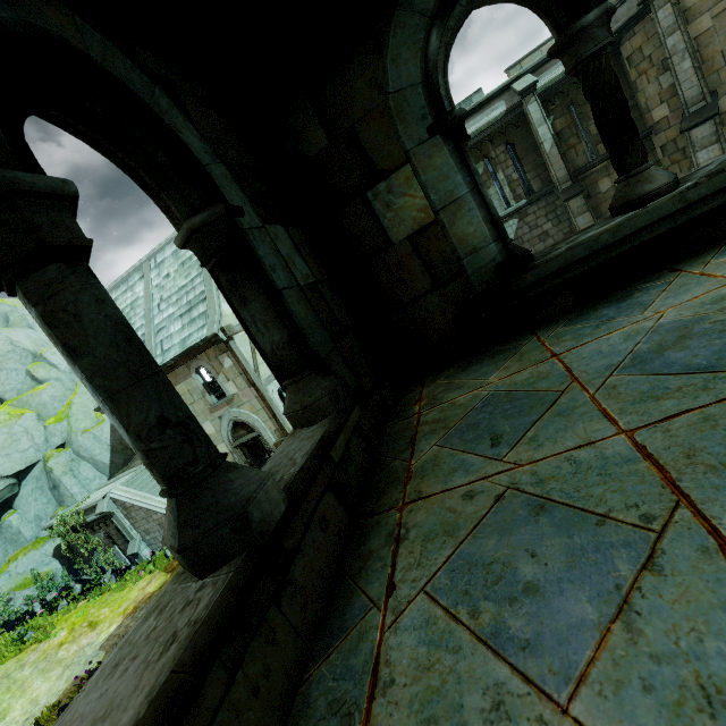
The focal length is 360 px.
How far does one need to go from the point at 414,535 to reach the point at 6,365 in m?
31.3

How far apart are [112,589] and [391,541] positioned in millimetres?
20339

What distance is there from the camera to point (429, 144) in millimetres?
2455

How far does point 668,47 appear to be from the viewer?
12.4 m

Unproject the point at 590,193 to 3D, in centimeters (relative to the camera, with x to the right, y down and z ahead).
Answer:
(961, -716, 1534)

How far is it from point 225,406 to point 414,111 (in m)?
16.8

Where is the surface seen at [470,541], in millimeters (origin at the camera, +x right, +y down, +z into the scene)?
(345, 576, 1170)

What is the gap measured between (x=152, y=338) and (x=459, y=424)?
762 inches

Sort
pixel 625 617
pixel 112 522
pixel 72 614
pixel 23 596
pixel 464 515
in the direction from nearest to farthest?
pixel 625 617 → pixel 464 515 → pixel 72 614 → pixel 112 522 → pixel 23 596

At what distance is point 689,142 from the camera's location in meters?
13.0

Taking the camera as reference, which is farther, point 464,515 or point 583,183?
point 583,183

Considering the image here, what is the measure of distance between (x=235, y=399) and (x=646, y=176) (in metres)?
16.9

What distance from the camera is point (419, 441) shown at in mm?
1983

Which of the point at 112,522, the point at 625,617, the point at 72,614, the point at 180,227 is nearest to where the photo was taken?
the point at 625,617

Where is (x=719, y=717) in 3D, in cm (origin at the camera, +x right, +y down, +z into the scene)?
(57, 57, 58)

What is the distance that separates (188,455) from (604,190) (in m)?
19.2

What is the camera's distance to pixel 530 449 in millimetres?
1426

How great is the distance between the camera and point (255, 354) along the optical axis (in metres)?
17.4

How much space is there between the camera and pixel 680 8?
11.9 metres

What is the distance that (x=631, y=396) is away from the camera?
54.9 inches

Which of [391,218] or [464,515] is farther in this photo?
[391,218]

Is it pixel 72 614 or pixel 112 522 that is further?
pixel 112 522

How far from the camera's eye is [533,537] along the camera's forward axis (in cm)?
106
